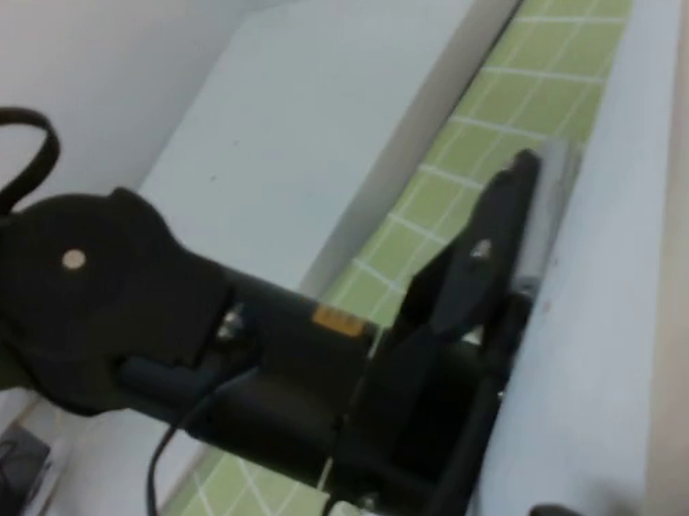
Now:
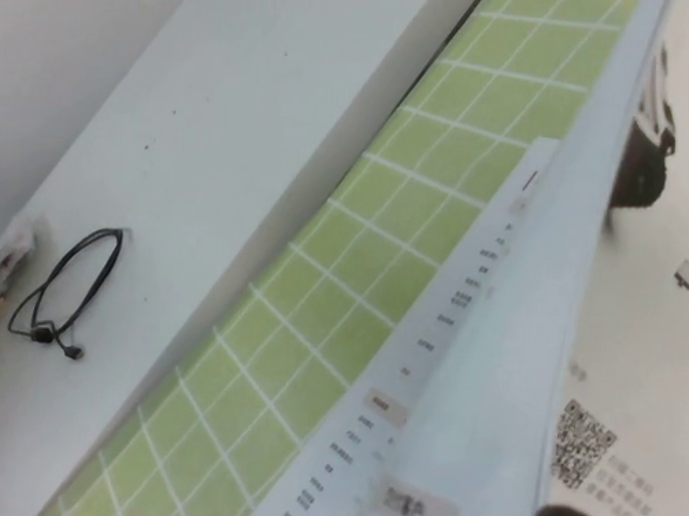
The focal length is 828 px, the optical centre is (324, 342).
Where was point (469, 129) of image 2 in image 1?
[520, 133]
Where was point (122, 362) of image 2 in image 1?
hidden
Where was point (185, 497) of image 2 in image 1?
[277, 509]
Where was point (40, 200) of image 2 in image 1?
hidden
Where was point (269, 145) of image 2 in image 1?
[328, 164]
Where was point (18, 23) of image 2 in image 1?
[83, 70]
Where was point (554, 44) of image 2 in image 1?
[598, 41]
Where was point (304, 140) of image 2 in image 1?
[361, 156]
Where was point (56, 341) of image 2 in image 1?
hidden
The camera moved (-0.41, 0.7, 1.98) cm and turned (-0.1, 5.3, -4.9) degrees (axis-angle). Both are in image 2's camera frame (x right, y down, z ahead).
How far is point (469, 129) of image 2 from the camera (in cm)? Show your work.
In image 1: (520, 133)
Lens distortion: small
Without the rotation = (520, 133) rotated by (0.1, -5.3, 4.9) degrees = (458, 149)
Disparity in y = 149 - 129 = 20 px
Pixels from centre = 149 - 342 = -193 px
Depth = (focal length × move down - pixels from centre × move ahead) / disparity = (828 × 0.7 - (-193) × 1.98) / 20 = (579.6 - (-382.14)) / 20 = 961.74 / 20 = 48.1 cm
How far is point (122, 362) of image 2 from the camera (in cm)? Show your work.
In image 1: hidden, so can't triangulate
Depth by eye ≈ 64.8 cm
